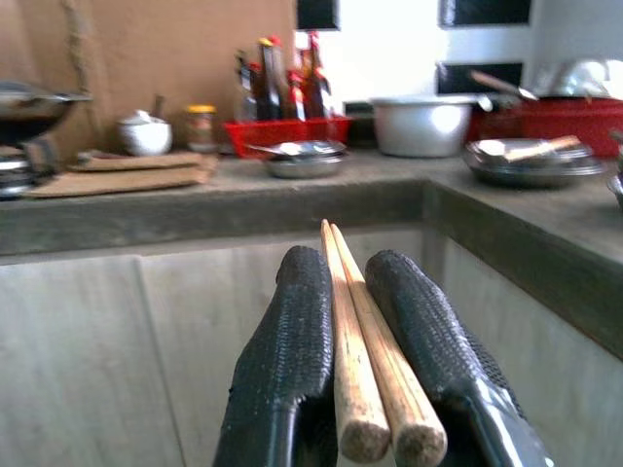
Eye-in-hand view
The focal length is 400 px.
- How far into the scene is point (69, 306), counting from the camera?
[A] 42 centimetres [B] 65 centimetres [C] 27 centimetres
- [B]
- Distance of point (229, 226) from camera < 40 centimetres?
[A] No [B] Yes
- [A]
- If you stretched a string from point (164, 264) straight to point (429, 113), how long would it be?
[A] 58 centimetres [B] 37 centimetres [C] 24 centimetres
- [A]
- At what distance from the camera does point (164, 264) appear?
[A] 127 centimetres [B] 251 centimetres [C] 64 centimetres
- [C]
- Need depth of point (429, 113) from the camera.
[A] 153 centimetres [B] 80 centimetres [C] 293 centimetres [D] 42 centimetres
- [B]
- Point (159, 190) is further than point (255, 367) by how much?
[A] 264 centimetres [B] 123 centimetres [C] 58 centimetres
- [C]
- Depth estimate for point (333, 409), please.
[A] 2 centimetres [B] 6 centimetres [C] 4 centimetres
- [B]
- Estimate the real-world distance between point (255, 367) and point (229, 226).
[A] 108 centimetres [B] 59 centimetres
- [B]
